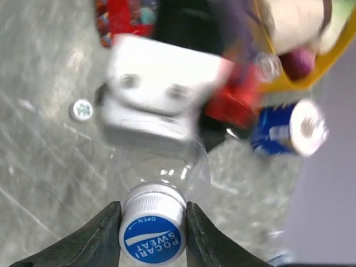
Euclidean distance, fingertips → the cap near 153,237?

0.8 inches

